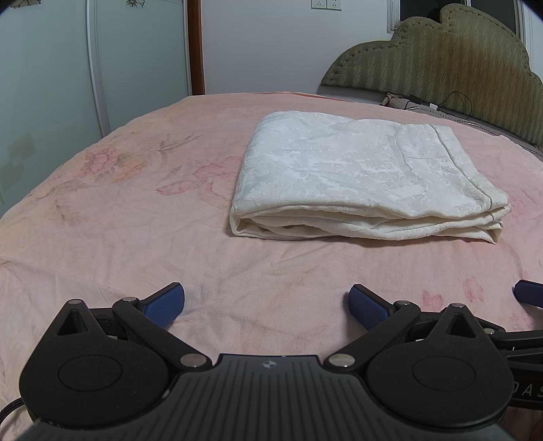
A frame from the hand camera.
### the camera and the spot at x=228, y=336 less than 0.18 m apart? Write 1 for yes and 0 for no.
1

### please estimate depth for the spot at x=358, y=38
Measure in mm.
1071

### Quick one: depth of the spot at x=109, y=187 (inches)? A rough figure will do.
9

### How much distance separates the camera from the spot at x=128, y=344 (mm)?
62

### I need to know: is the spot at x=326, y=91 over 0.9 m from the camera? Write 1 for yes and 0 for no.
1

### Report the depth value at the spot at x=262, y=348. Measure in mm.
118

